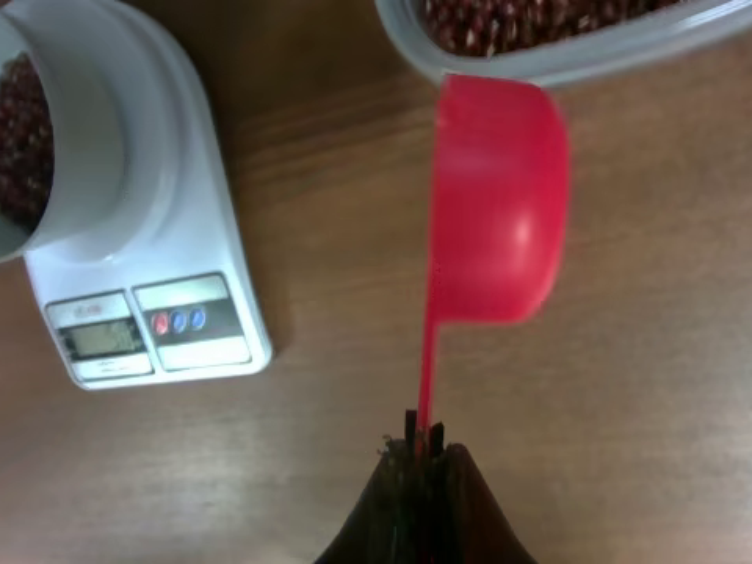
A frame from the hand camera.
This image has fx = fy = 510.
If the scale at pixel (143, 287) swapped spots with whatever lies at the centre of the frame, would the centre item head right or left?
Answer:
left
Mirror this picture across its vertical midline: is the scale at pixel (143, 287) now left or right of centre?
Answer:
right
